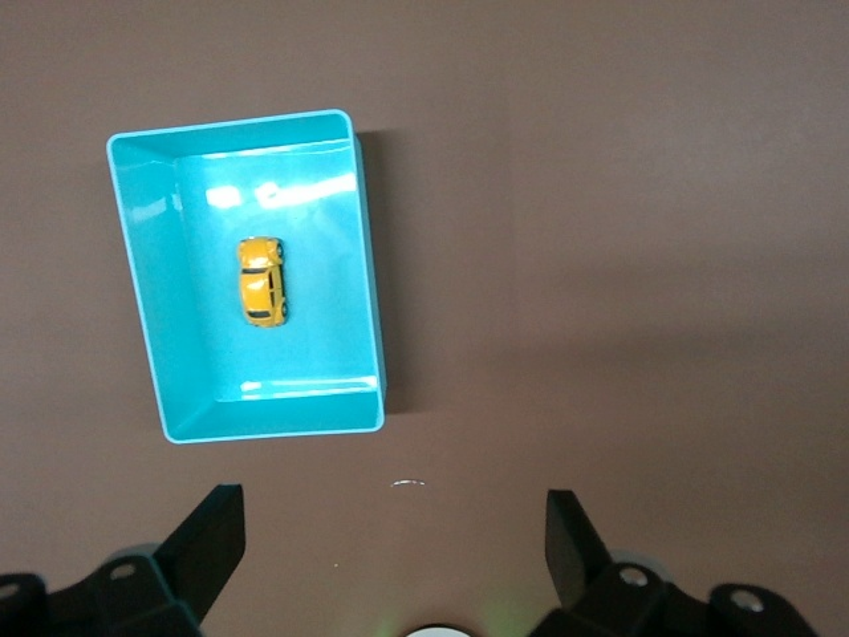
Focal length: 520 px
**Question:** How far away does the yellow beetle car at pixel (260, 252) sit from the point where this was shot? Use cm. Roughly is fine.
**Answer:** It's about 58 cm away.

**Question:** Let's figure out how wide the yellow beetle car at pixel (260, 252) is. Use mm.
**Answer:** Approximately 47 mm.

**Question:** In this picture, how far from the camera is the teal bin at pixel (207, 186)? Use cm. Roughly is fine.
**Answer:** Looks like 60 cm.

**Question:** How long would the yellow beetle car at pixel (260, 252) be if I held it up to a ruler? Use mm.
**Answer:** I make the yellow beetle car at pixel (260, 252) about 102 mm.

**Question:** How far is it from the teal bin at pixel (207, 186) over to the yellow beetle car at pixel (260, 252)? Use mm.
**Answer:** I get 104 mm.

